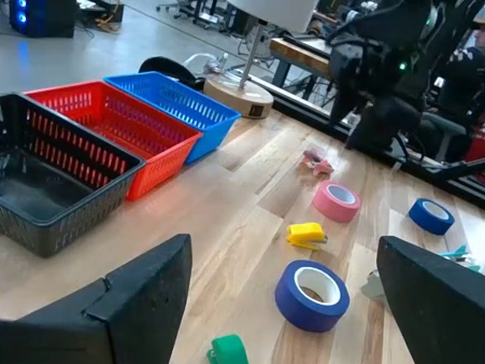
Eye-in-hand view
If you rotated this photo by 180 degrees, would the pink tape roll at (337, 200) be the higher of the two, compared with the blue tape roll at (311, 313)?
no
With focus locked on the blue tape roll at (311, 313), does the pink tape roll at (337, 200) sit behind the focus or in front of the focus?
behind the focus
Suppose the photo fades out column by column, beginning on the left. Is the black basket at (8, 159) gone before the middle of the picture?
yes
